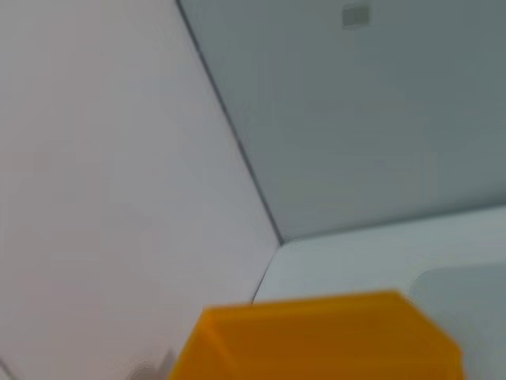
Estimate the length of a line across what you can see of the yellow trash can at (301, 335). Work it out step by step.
Real size ≈ 21.9 cm
Endpoints: (190, 335), (447, 335)
Apparent size = 447 - 190 = 257 px
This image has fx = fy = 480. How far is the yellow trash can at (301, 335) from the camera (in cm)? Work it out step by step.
Distance = focal length × real size / apparent size = 480 × 21.9 / 257 = 40.9 cm
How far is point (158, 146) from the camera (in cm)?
54.9
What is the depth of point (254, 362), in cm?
45.4
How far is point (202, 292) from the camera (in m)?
0.579
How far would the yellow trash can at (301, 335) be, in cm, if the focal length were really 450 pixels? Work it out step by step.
Distance = focal length × real size / apparent size = 450 × 21.9 / 257 = 38.3 cm
